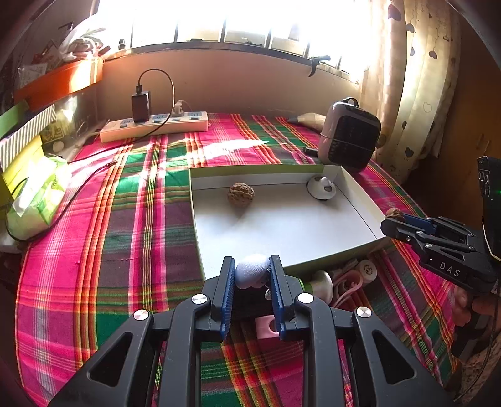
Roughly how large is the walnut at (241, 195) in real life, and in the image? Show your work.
Actual size ≈ 2.9 cm
Endpoints: (229, 189), (252, 200)
Size in pixels = √((252 - 229)² + (200 - 189)²) = 25 px
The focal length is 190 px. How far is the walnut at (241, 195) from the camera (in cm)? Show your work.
Distance = focal length · actual size / size in pixels = 190 · 2.9 / 25 = 22.0 cm
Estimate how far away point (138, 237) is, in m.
0.182
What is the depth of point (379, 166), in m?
0.440
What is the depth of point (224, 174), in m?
0.243
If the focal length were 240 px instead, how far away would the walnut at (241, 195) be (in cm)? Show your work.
Distance = focal length · actual size / size in pixels = 240 · 2.9 / 25 = 27.8 cm
